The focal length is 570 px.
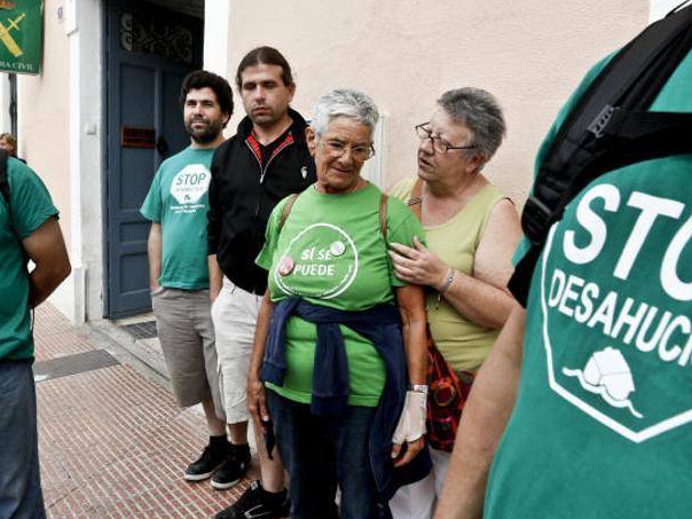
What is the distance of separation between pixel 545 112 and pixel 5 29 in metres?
6.59

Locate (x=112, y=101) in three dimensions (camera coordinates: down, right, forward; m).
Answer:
(-1.63, -2.41, 5.80)

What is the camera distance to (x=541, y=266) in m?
0.80

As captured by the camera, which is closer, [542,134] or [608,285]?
[608,285]

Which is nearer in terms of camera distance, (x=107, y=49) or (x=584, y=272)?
(x=584, y=272)

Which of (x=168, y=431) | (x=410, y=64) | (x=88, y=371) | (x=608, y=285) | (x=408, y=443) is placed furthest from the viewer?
(x=88, y=371)

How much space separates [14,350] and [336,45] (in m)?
2.10

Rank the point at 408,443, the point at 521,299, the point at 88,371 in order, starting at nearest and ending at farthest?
the point at 521,299, the point at 408,443, the point at 88,371

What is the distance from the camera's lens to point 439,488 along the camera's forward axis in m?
2.20

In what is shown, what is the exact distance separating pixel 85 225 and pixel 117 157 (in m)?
0.78

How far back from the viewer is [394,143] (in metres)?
2.69

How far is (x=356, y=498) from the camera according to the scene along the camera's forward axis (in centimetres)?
205

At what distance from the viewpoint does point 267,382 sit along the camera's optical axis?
216 cm

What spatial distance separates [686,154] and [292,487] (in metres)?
1.96

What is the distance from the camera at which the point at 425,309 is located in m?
2.06

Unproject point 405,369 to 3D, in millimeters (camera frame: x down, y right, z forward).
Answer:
(385, 206, 2014)

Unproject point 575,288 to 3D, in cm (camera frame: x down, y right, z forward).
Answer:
(4, 28, 71)

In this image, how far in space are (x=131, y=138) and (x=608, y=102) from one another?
5.93m

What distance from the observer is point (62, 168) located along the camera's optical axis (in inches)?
254

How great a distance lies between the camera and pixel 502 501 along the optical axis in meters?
0.78

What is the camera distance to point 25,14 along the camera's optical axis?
655 cm

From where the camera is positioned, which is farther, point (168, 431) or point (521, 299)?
point (168, 431)

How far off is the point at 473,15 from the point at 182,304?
2137mm
